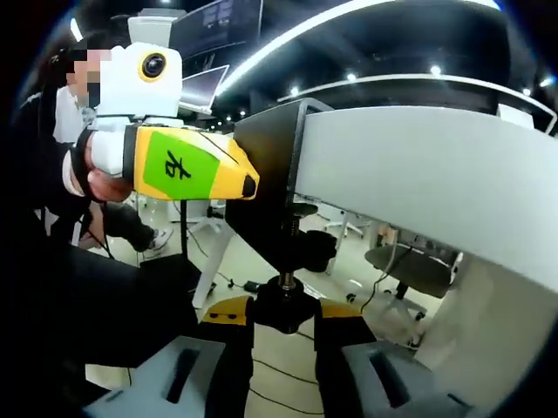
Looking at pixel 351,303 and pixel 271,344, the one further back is pixel 351,303.
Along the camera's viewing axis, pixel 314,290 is 1.156 meters out.
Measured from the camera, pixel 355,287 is 1.236 meters away.
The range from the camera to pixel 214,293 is 0.900 meters.
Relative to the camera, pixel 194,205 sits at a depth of 1.581 meters.
